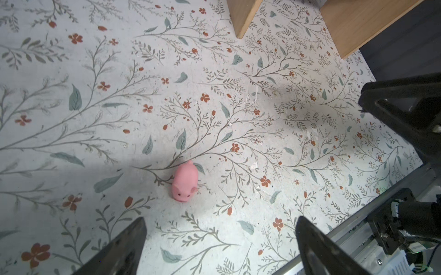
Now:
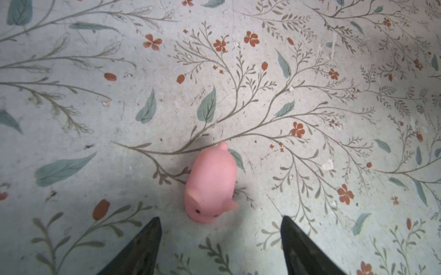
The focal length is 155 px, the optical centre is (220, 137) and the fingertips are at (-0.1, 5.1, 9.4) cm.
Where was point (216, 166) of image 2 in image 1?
[187, 173]
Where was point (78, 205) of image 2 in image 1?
[117, 200]
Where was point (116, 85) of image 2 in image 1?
[130, 135]
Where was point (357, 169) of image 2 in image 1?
[272, 166]
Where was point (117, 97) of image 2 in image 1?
[131, 142]
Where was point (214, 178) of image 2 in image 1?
[186, 179]
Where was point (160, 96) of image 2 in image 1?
[154, 138]
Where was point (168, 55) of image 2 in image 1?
[157, 114]
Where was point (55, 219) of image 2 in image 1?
[106, 208]
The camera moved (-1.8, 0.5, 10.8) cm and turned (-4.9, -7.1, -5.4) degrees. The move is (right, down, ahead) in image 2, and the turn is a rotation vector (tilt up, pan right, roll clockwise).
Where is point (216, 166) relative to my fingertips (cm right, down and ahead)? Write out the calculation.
In image 1: (187, 173)
Lens distortion: small, but non-square pixels can throw off triangulation
Depth by eye ≈ 9.6 cm
Right of the camera = (x - centre x) · depth / focal length = (216 - 220) · 9.6 / 155 = -0.2 cm
Down from the camera = (y - centre y) · depth / focal length = (166 - 137) · 9.6 / 155 = 1.8 cm
From the fingertips = (right, down, depth) - fingertips = (-0.2, 1.8, 9.6) - (-0.1, 5.1, 9.4) = (-0.1, -3.3, 0.2) cm
Between the fingers? no
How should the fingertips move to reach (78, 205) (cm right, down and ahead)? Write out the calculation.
In image 1: (117, 200)
Lens distortion: small
Without the rotation = (117, 200) rotated by (4.9, 7.1, 5.4) degrees = (141, 173)
Disparity in x = 141 - 78 = 63 px
Pixels from centre = 141 - 220 = -79 px
Depth = (focal length · move right - pixels from centre · move ahead) / disparity = (155 · (-1.8) - (-79) · 10.8) / 63 = (-279 - (-853.2)) / 63 = 574.2 / 63 = 9.1 cm
Right of the camera ≈ -8.4 cm
Down from the camera ≈ 3.8 cm
From the fingertips = (right, down, depth) - fingertips = (-8.4, 3.8, 9.1) - (-0.1, 5.1, 9.4) = (-8.3, -1.3, -0.3) cm
Between the fingers? no
